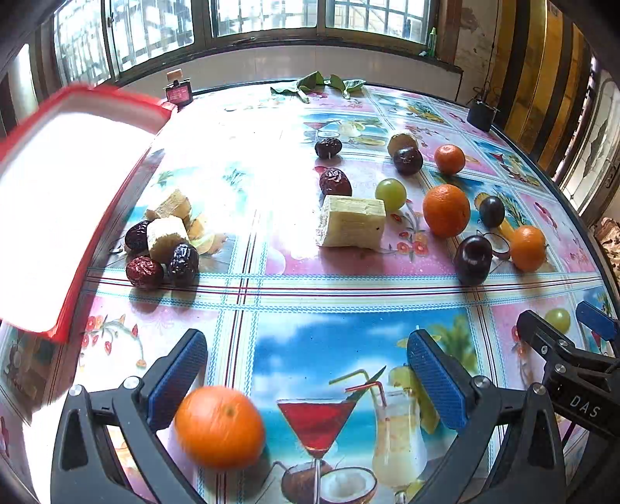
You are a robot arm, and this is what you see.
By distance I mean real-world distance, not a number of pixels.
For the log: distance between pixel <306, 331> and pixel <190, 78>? 136 cm
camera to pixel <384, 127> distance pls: 27 cm
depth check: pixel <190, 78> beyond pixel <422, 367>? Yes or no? Yes
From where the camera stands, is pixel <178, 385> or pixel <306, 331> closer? Pixel <178, 385>
